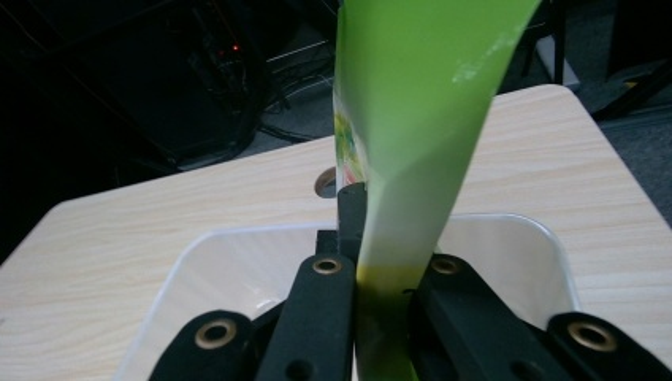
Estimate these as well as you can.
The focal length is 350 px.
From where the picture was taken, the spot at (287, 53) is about 7.2 feet away.
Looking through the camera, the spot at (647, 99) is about 3.4 feet away.
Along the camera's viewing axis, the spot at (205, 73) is 5.2 feet out.
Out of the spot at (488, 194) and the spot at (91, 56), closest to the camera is the spot at (488, 194).
